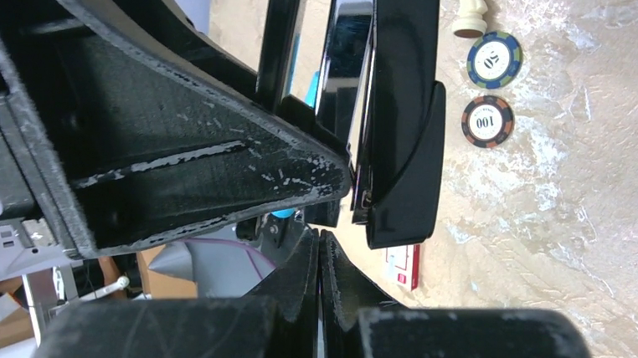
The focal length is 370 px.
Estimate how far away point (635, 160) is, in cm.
21.4
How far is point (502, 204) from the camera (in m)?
0.283
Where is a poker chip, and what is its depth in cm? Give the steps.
Location: (495, 57)
Endpoints: (472, 46), (515, 74)
Size in the image = √((515 − 472)² + (74 − 46)²) = 51 px
True size ≈ 3.9 cm
Depth = focal length × true size ÷ size in the image = 370 × 3.9 ÷ 51 = 28.3 cm
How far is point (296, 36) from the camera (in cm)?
11.0
